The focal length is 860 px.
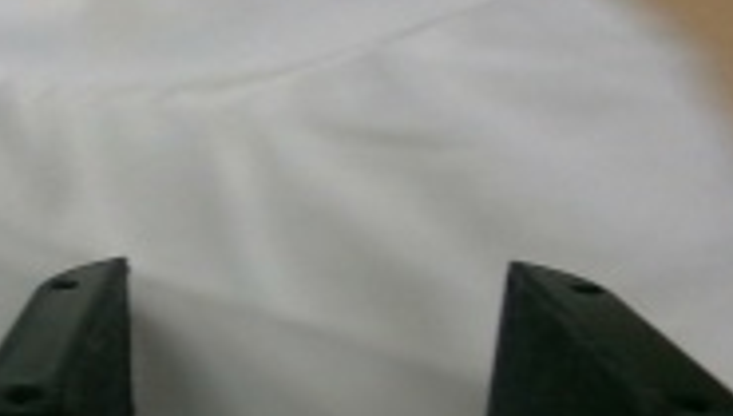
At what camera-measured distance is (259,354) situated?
13.8 cm

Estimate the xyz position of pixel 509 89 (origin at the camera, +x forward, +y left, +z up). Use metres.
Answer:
(0.185, -0.028, 0.024)

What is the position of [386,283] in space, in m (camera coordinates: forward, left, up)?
(0.154, -0.003, -0.013)

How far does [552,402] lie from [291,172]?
80 mm

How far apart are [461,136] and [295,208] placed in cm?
3.8

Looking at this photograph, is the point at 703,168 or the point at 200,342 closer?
the point at 200,342

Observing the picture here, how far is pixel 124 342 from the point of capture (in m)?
0.114

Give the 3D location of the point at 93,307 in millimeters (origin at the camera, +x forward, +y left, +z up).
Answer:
(90, 30, -11)

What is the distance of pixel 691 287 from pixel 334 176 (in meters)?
0.069

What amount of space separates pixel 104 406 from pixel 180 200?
2.75 inches

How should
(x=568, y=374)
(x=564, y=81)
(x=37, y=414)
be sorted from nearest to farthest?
(x=37, y=414) < (x=568, y=374) < (x=564, y=81)

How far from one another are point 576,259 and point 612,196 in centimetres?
1.7

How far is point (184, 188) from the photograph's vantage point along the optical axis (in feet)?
0.513

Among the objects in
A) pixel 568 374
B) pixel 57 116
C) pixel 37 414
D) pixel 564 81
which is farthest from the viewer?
pixel 564 81

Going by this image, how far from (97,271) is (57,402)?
0.037m

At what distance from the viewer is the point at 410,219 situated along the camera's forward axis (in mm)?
162

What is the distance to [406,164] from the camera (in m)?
0.168

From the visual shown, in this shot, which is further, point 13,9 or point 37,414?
point 13,9

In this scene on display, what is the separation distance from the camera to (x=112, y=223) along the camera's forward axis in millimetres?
149

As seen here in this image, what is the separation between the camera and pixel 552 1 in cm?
20.3

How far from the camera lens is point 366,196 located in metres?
0.162

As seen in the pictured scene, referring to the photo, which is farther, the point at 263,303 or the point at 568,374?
the point at 263,303

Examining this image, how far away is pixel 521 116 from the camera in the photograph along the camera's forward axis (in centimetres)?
18.2
